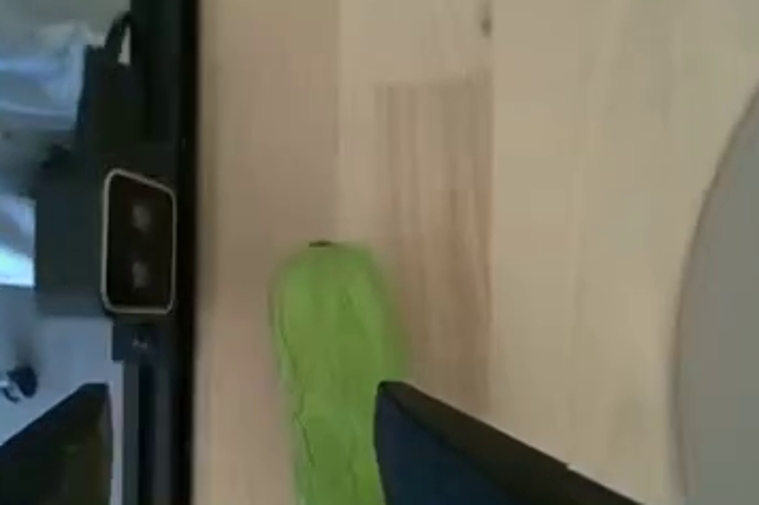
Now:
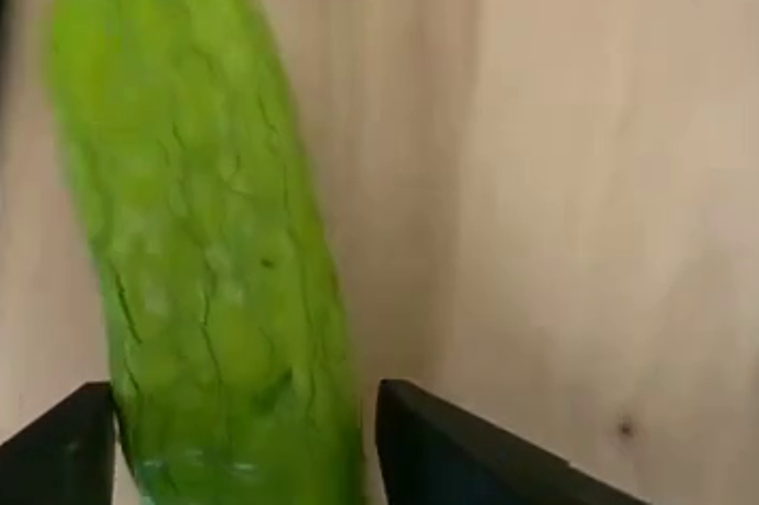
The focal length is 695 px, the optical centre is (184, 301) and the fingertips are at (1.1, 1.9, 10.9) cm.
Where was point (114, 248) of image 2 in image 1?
[302, 416]
